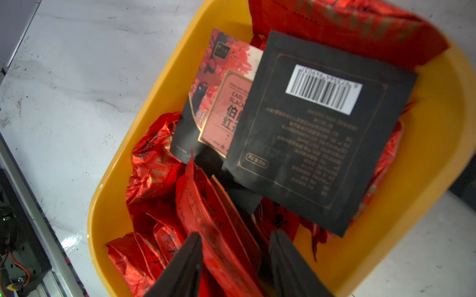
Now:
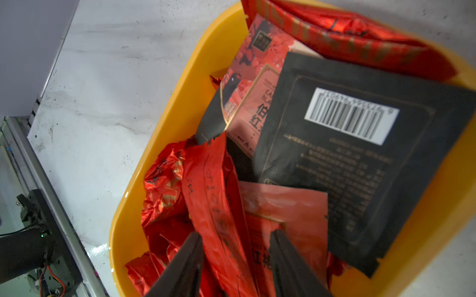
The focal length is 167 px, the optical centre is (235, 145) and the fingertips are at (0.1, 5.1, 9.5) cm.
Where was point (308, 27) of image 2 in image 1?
[312, 1]
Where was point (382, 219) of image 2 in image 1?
[350, 181]
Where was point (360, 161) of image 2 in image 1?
[333, 129]
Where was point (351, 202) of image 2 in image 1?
[325, 168]
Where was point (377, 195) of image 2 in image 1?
[346, 160]
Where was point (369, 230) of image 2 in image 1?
[340, 192]
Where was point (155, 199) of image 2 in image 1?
[143, 174]
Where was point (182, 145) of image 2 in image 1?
[175, 118]
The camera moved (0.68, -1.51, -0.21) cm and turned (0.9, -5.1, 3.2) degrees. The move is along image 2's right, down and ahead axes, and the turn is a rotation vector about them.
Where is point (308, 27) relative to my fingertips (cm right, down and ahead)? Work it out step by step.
Same point in image 1: (312, 1)
Lens distortion: small
Corrected for the turn = (312, 1) rotated by (-0.9, 5.1, -3.2) degrees = (321, -5)
Shift in y = -5 - 27 = -32 px
Pixels from centre = -5 - 145 = -150 px
Depth = (focal length * move down - pixels from centre * move ahead) / shift = (167 * (-1.51) - (-150) * (-0.21)) / (-32) = (-252.17 - 31.5) / (-32) = -283.67 / (-32) = 8.9 cm
Right of the camera ~ 3.9 cm
Down from the camera ~ -5.8 cm
Offset = (right, down, depth) - fingertips = (3.9, -5.8, 8.9) - (0.1, 5.1, 9.5) = (3.8, -10.9, -0.6) cm
Between the fingers? no
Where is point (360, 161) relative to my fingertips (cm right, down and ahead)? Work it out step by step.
Same point in image 1: (333, 129)
Lens distortion: small
Corrected for the turn = (333, 129) rotated by (-0.9, 5.1, -3.2) degrees = (353, 125)
Shift in y = 125 - 161 = -36 px
Pixels from centre = 125 - 145 = -20 px
Depth = (focal length * move down - pixels from centre * move ahead) / shift = (167 * (-1.51) - (-20) * (-0.21)) / (-36) = (-252.17 - 4.2) / (-36) = -256.37 / (-36) = 7.1 cm
Right of the camera = (x - centre x) * depth / focal length = (360 - 235) * 7.1 / 167 = 5.3 cm
Down from the camera = (y - centre y) * depth / focal length = (161 - 145) * 7.1 / 167 = 0.7 cm
Offset = (right, down, depth) - fingertips = (5.3, 0.7, 7.1) - (0.1, 5.1, 9.5) = (5.2, -4.4, -2.4) cm
Between the fingers? no
